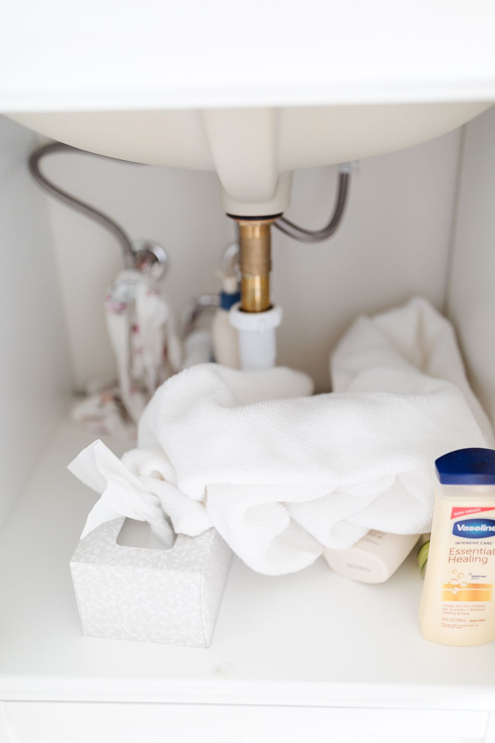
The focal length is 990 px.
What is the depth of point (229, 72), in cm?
70.7
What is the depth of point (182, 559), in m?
0.871
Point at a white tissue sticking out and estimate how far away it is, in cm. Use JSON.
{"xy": [117, 492], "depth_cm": 87.7}
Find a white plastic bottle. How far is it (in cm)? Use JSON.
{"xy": [372, 557], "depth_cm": 92.5}
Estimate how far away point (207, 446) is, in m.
0.913
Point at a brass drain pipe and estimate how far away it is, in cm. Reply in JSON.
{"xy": [255, 262], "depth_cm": 103.7}
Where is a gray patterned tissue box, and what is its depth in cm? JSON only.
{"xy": [150, 588], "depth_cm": 86.4}
